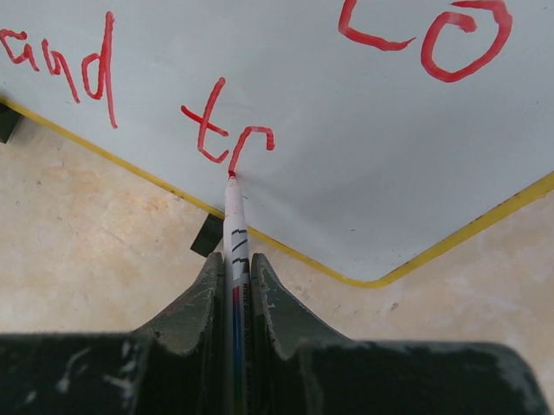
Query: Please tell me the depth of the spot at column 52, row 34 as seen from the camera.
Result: approx. 15.8 cm
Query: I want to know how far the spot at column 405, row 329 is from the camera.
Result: approx. 25.3 cm
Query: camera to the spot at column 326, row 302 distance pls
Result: approx. 24.8 cm
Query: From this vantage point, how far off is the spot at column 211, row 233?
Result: approx. 21.3 cm
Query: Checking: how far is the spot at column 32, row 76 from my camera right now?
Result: approx. 18.2 cm
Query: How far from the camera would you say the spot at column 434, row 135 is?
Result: approx. 13.5 cm
